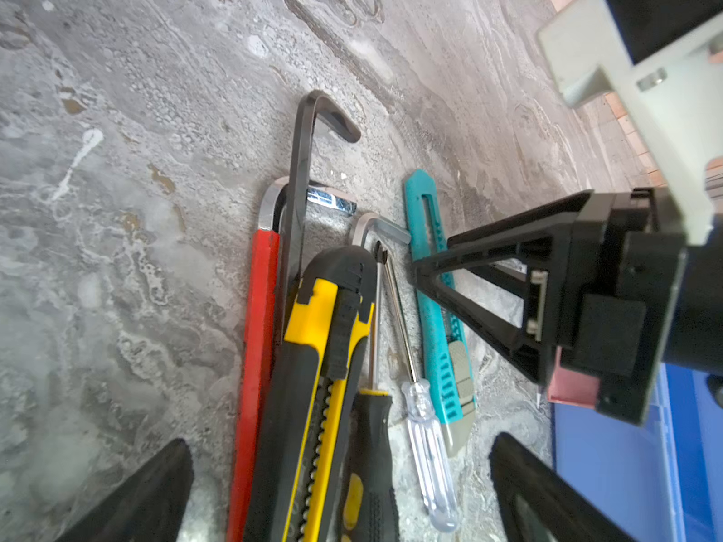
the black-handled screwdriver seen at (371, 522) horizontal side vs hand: right
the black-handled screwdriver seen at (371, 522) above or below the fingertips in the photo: below
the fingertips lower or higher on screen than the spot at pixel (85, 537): higher
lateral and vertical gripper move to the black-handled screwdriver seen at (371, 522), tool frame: 1.3 cm to the right, 5.5 cm down
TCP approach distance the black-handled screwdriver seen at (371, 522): 1 centimetre
